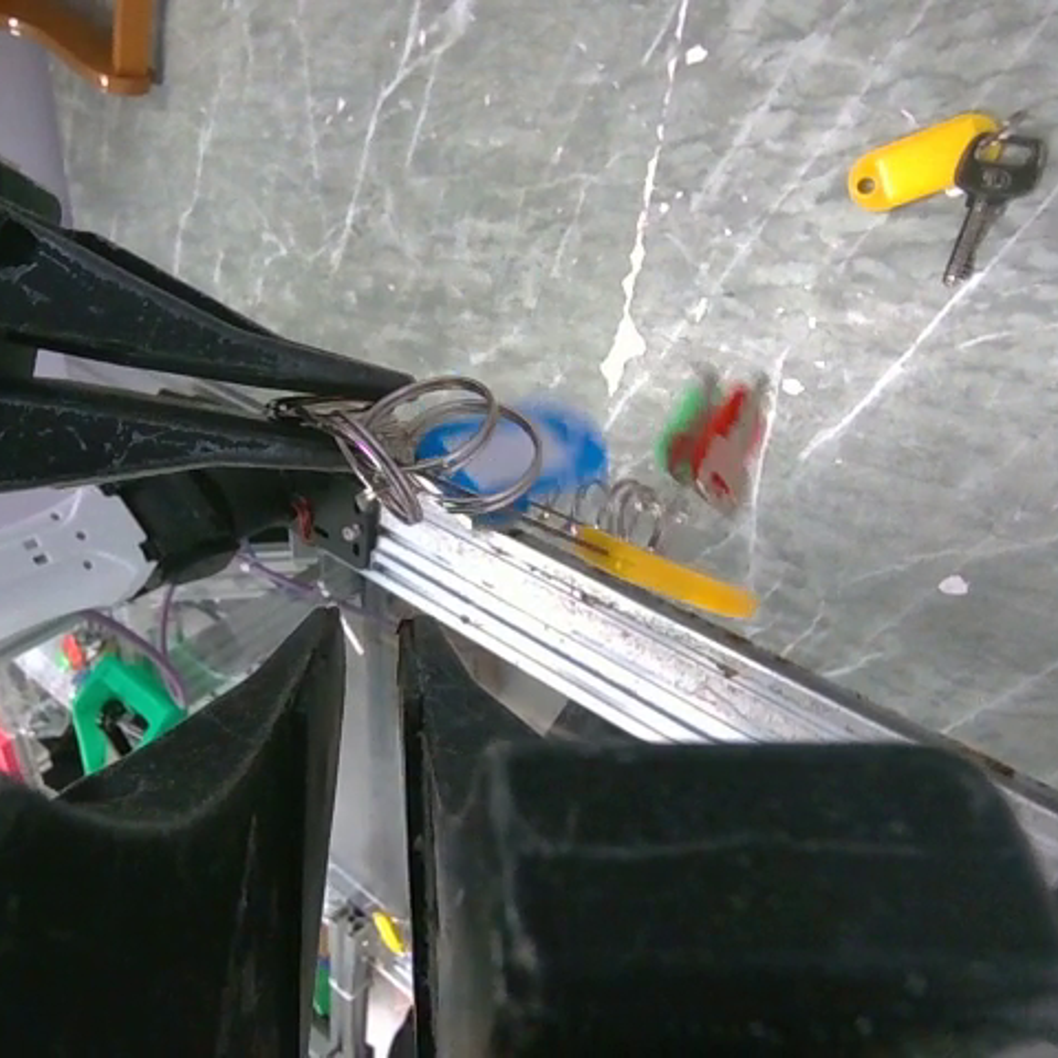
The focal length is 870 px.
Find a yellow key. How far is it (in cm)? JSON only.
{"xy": [907, 170], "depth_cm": 31.3}
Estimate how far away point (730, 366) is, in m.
0.392
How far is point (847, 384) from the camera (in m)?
0.360
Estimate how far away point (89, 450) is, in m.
0.134
